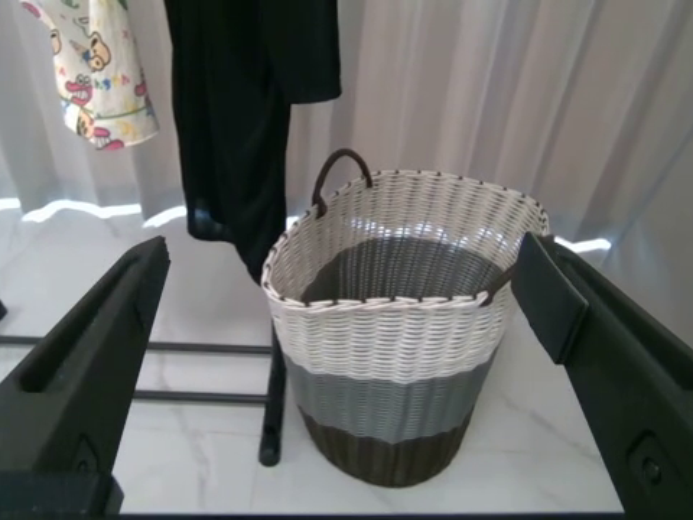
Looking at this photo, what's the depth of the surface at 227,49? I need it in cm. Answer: approximately 57.1 centimetres
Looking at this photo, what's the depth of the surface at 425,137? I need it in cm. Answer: approximately 130.7 centimetres
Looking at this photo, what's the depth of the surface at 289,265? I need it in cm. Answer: approximately 68.1 centimetres
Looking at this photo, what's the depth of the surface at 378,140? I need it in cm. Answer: approximately 130.9 centimetres
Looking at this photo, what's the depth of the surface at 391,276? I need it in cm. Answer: approximately 97.9 centimetres
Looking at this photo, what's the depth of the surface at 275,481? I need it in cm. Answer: approximately 82.5 centimetres
